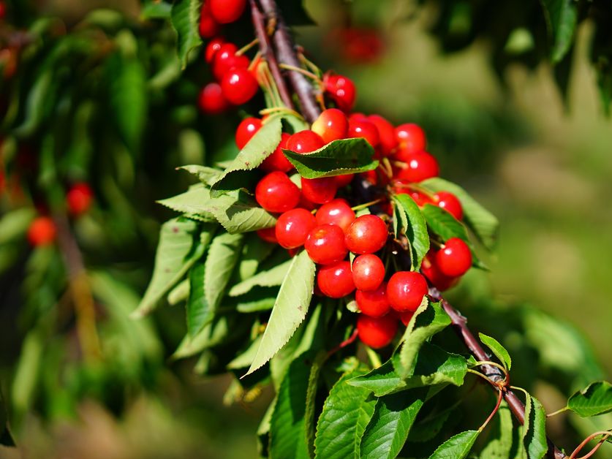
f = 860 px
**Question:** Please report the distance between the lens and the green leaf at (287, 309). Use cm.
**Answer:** 37.8cm

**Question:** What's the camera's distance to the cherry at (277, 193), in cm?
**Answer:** 38.3cm

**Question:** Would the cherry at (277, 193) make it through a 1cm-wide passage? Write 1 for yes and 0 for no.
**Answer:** 0

